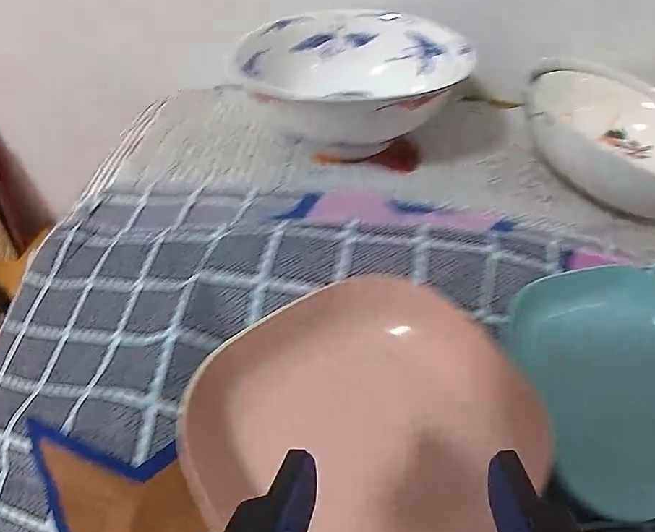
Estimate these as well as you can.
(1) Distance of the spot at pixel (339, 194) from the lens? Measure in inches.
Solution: 12.2 in.
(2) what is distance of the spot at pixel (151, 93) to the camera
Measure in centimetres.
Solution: 45.1 cm.
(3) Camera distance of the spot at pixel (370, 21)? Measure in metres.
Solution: 0.362 m.
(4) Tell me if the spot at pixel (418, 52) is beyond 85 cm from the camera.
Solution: No.
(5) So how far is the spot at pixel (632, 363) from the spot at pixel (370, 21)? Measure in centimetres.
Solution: 34.9 cm.
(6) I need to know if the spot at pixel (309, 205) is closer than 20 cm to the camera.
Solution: No.
